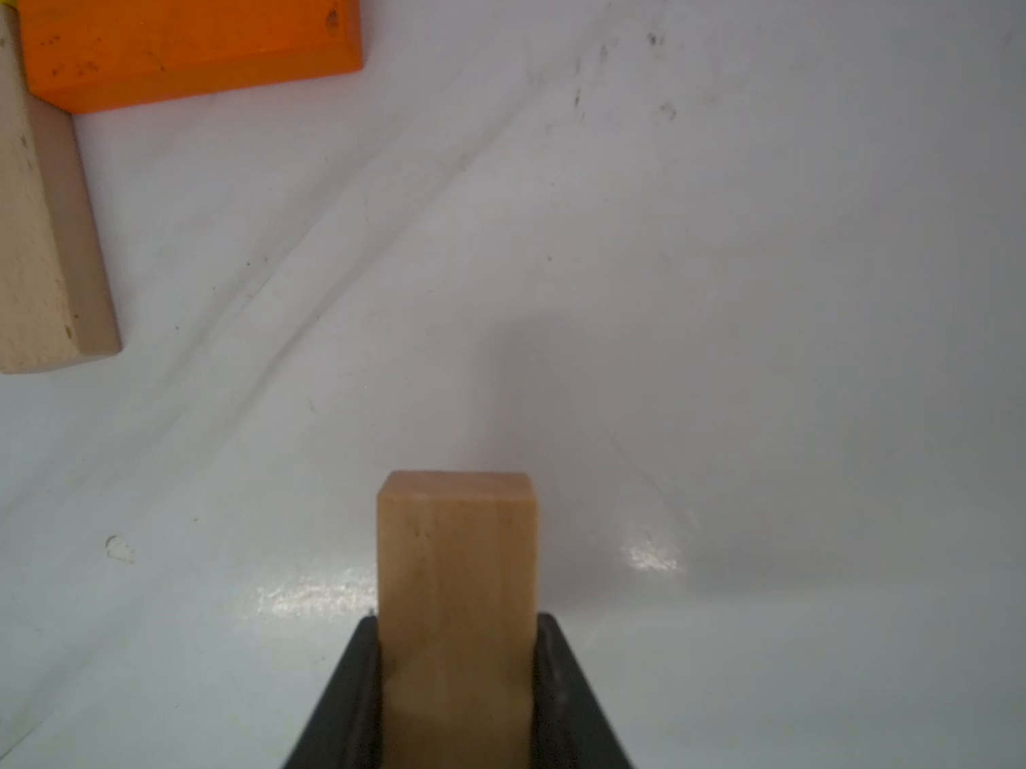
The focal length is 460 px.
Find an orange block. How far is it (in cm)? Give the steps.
Position in the image: (111, 51)
Edge pixels: (24, 54), (361, 54)
Size in the image = 361 - 24 = 337 px
True size ≈ 9.1 cm
Depth = focal length × true size / size in the image = 460 × 9.1 / 337 = 12.4 cm
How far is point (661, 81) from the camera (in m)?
0.12
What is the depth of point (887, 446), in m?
0.12
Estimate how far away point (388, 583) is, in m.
0.08
